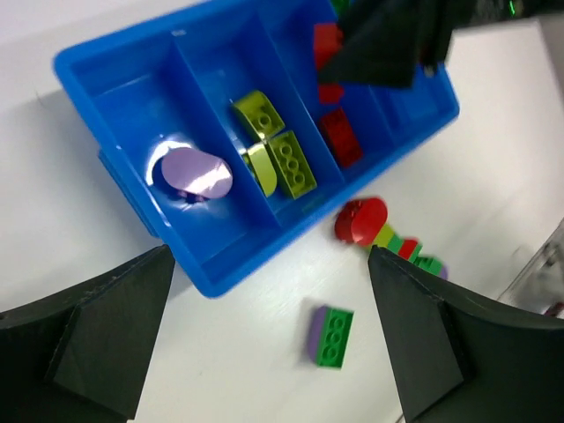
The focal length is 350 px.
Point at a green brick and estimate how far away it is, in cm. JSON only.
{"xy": [333, 339], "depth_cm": 37.7}
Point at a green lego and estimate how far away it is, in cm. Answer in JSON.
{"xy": [296, 178], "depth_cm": 36.7}
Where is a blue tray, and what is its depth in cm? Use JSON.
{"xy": [153, 87], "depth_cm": 31.7}
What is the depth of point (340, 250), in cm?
41.3
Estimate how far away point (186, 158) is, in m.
0.298
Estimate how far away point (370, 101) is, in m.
0.368
